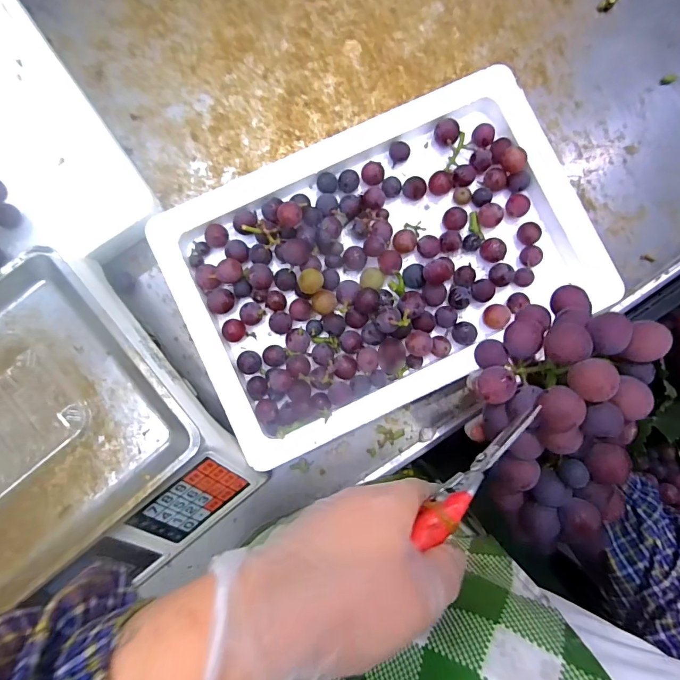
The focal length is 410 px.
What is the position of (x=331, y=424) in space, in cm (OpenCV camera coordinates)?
(-0.9, 8.9, 43.1)

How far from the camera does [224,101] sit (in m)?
0.50

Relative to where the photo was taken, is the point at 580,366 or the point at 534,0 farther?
the point at 534,0

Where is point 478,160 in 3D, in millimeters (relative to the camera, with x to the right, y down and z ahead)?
(158, -204, 464)

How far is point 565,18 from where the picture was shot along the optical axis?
1.677 feet

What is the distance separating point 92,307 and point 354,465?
316 mm

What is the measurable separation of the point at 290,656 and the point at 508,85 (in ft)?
1.78

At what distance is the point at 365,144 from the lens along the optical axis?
0.47 m

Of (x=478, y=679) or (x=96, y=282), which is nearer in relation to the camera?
(x=478, y=679)

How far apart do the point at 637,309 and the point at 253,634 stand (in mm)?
523

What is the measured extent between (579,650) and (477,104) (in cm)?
51.2

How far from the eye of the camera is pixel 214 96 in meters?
0.50

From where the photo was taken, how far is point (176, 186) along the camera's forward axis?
497mm

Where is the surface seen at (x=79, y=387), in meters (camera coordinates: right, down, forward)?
(-0.243, 0.044, 0.380)

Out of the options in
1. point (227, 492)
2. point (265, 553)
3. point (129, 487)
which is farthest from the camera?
point (227, 492)

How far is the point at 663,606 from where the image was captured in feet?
1.09

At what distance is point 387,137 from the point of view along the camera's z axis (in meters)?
0.47

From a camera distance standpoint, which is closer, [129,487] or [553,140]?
[129,487]

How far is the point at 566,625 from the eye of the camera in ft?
0.73

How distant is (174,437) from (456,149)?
43.0cm

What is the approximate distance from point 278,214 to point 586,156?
1.253ft

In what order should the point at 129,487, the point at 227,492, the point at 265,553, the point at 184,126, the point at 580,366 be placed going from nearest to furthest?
1. the point at 265,553
2. the point at 580,366
3. the point at 129,487
4. the point at 227,492
5. the point at 184,126

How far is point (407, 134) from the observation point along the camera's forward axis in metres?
0.47
